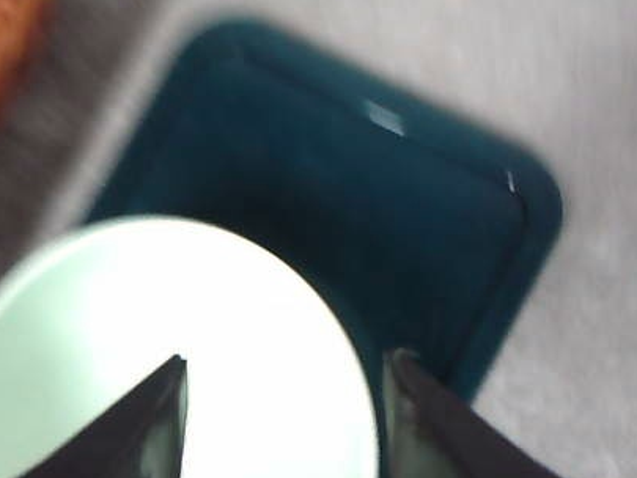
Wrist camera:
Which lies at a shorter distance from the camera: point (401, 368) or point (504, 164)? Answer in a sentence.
Comparing point (401, 368) with point (504, 164), the nearer to the camera is point (401, 368).

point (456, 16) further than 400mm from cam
No.

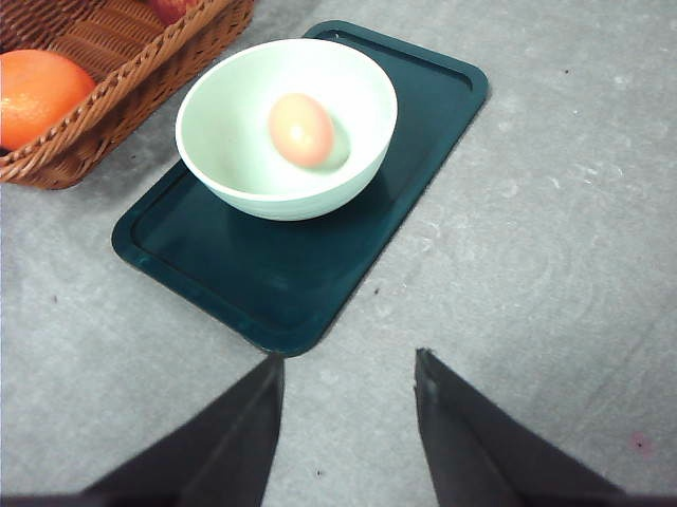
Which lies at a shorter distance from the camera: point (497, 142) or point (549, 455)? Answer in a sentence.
Comparing point (497, 142) with point (549, 455), the nearer to the camera is point (549, 455).

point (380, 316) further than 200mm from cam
Yes.

